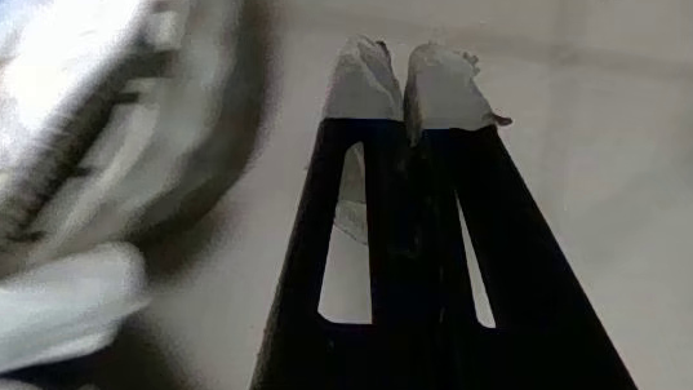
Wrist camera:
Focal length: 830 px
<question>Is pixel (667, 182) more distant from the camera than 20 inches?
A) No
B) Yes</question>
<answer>B)</answer>
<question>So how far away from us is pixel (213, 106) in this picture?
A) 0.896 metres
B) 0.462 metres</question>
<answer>B)</answer>
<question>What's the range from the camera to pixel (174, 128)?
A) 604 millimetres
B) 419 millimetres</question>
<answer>B)</answer>
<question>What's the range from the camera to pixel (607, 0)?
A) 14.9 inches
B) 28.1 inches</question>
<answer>B)</answer>
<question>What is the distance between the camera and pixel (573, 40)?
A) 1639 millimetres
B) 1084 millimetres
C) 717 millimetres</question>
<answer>C)</answer>
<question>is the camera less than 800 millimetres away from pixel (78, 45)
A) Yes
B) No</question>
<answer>A)</answer>
